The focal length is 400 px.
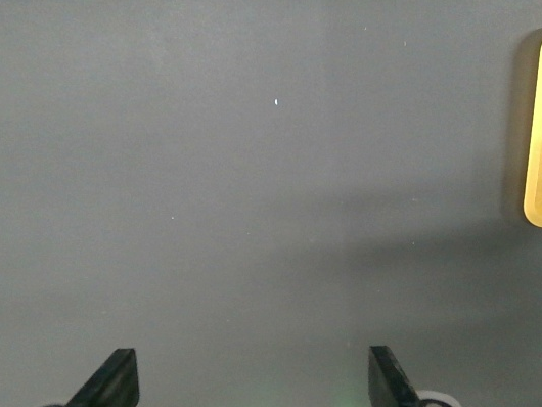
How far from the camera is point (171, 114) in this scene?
1.774ft

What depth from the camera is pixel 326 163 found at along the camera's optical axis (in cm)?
54.9

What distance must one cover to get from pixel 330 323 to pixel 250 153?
0.955 ft

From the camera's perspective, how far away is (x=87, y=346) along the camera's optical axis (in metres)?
0.639

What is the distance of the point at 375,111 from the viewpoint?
530 millimetres

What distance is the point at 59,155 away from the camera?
0.561 metres

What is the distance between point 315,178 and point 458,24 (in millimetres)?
263

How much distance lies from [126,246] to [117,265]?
0.035 meters

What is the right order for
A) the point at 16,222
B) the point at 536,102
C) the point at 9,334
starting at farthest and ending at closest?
the point at 9,334 → the point at 16,222 → the point at 536,102

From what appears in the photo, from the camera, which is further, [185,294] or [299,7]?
[185,294]

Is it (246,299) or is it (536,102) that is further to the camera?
(246,299)

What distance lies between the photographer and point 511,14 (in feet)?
1.620

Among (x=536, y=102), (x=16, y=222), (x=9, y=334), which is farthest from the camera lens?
(x=9, y=334)

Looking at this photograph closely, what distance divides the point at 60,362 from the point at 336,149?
0.565 metres

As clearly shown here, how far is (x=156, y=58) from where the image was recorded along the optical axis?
524 millimetres

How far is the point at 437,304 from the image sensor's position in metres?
0.597

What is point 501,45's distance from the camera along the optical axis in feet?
1.651

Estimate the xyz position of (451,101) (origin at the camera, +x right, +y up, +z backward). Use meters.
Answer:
(0.238, 0.134, -0.523)

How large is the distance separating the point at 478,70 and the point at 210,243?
433 millimetres

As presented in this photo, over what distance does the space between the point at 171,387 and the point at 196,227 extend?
0.952 feet

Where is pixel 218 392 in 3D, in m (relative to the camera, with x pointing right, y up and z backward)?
(-0.089, -0.318, -0.653)

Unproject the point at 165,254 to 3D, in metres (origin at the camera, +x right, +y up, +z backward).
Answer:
(-0.158, -0.076, -0.593)

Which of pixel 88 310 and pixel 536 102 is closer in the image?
pixel 536 102
